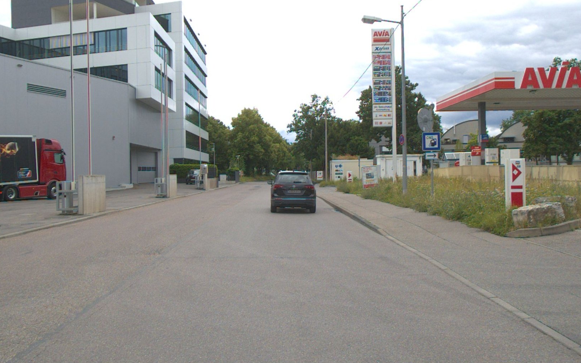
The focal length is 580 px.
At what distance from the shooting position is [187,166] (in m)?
67.4

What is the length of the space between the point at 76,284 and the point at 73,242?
5.02 m

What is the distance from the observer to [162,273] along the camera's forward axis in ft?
28.8

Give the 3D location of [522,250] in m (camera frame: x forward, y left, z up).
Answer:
(10.61, -4.25, -1.20)

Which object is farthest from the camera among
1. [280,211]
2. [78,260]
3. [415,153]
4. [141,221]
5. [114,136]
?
[415,153]

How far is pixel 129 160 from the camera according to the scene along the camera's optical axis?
53.4 m

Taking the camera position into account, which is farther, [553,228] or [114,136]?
[114,136]

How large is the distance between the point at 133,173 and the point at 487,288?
5935cm

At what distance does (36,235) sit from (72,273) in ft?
19.9

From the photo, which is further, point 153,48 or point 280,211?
point 153,48

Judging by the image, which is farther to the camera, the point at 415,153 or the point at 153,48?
the point at 415,153

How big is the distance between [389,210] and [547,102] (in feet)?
64.8

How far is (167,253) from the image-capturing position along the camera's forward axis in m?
11.1

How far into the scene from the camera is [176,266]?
952cm

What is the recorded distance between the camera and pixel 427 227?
47.8 feet

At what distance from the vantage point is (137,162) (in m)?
64.3

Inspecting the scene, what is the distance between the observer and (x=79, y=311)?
6419 mm

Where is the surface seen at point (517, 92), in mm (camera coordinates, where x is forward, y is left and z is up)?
(30105, -11834, 4441)

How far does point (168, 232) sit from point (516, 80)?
19.0m

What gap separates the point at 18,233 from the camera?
47.6ft

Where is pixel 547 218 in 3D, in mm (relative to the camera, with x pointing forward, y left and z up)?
(12705, -5654, -781)

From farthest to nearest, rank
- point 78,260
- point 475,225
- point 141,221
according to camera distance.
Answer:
point 141,221
point 475,225
point 78,260

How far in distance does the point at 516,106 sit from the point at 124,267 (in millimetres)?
33841
